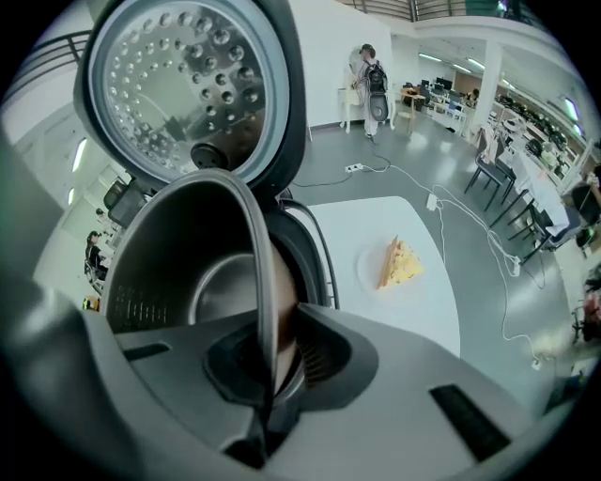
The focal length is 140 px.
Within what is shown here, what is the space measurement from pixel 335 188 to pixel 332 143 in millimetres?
1177

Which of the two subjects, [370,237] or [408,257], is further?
[370,237]

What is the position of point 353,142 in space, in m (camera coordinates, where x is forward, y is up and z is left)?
(2.028, 1.567, -0.907)

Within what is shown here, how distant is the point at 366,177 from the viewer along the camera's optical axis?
60.98 inches

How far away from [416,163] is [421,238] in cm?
206.0

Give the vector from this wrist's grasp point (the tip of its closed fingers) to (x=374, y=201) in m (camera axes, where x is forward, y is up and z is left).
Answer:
(0.312, 0.164, -0.248)

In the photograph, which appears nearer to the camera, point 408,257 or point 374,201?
point 408,257

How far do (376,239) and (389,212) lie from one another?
108mm

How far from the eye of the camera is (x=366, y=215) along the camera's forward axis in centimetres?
39.9

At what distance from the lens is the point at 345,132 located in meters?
2.270

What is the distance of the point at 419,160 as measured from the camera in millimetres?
1567

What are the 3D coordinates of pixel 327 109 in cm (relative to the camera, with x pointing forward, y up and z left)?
(221.7, 250.1, -55.4)

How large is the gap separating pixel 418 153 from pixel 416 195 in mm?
1071

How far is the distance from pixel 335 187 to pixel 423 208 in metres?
1.014

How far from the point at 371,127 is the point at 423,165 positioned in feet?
3.666

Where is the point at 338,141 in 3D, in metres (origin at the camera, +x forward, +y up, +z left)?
(2.126, 1.630, -0.676)

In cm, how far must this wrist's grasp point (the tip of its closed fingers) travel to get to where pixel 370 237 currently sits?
32.9

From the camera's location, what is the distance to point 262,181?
0.166 m

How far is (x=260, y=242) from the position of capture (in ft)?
0.338

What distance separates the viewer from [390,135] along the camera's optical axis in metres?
2.017

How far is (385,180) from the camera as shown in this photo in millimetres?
1473

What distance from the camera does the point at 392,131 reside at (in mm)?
2111
